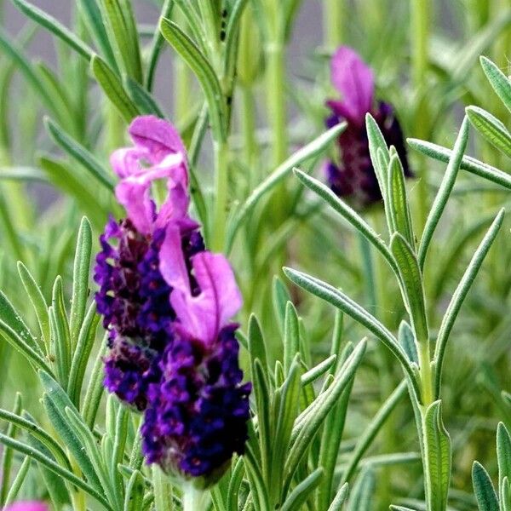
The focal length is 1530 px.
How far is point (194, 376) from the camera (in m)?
0.229
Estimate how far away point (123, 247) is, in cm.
23.9
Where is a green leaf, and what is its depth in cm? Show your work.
Position in the image: (462, 297)
Opposite edges: (436, 396), (502, 209)
Size in pixels = √((502 - 436)² + (396 - 209)²) = 198 px
Actual size ≈ 3.3 cm
Distance = focal length × actual size / size in pixels = 1530 × 3.3 / 198 = 25.5 cm
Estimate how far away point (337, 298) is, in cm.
25.5
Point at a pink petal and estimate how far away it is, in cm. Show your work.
Position in the image: (209, 298)
Opposite edges: (198, 340), (220, 254)
Size in pixels = √((220 - 198)² + (340 - 254)²) = 89 px
Actual size ≈ 1.3 cm
Distance = focal length × actual size / size in pixels = 1530 × 1.3 / 89 = 22.3 cm
